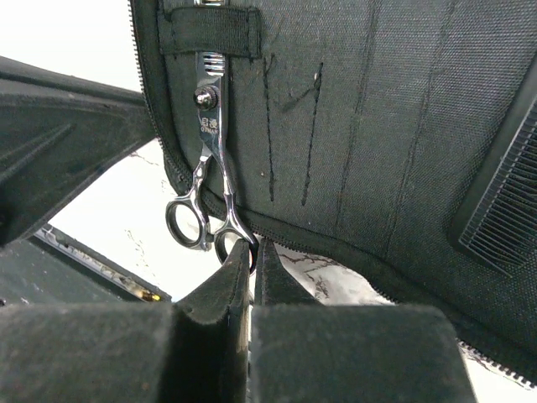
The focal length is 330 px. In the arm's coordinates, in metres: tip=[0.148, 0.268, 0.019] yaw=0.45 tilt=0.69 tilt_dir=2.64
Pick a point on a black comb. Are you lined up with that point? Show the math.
Black comb: at (492, 230)
Going straight down, the gripper lands at: (257, 246)
Offset right in the image ≈ 0.086 m
Offset up in the image ≈ 0.025 m
Image right, in the arm's axes = (cos(yaw), sin(yaw)) = (cos(0.45), sin(0.45)) = (0.900, 0.435)
Image up, in the arm's axes = (-sin(yaw), cos(yaw)) = (-0.435, 0.900)
Move = offset right × image right + offset up × image up = 0.086 × (0.900, 0.435) + 0.025 × (-0.435, 0.900) = (0.067, 0.060) m
Target = tip + move = (0.148, 0.268) + (0.067, 0.060) = (0.215, 0.328) m
Length of the move = √(0.067² + 0.060²) = 0.090 m
Lined up (within 0.02 m)? 0.090 ≥ 0.02, so no
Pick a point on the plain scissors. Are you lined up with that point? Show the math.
Plain scissors: at (211, 65)
Going straight down, the gripper lands at: (257, 246)
Offset right in the image ≈ -0.012 m
Offset up in the image ≈ 0.077 m
Image right, in the arm's axes = (cos(yaw), sin(yaw)) = (cos(0.45), sin(0.45)) = (0.900, 0.435)
Image up, in the arm's axes = (-sin(yaw), cos(yaw)) = (-0.435, 0.900)
Move = offset right × image right + offset up × image up = -0.012 × (0.900, 0.435) + 0.077 × (-0.435, 0.900) = (-0.044, 0.064) m
Target = tip + move = (0.148, 0.268) + (-0.044, 0.064) = (0.104, 0.332) m
Length of the move = √((-0.044)² + 0.064²) = 0.078 m
Lined up (within 0.02 m)? 0.078 ≥ 0.02, so no
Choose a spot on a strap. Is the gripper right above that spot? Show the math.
Strap: at (224, 29)
Going straight down, the gripper lands at: (257, 246)
Offset right in the image ≈ -0.006 m
Offset up in the image ≈ 0.087 m
Image right, in the arm's axes = (cos(yaw), sin(yaw)) = (cos(0.45), sin(0.45)) = (0.900, 0.435)
Image up, in the arm's axes = (-sin(yaw), cos(yaw)) = (-0.435, 0.900)
Move = offset right × image right + offset up × image up = -0.006 × (0.900, 0.435) + 0.087 × (-0.435, 0.900) = (-0.043, 0.076) m
Target = tip + move = (0.148, 0.268) + (-0.043, 0.076) = (0.105, 0.344) m
Length of the move = √((-0.043)² + 0.076²) = 0.087 m
Lined up (within 0.02 m)? 0.087 ≥ 0.02, so no
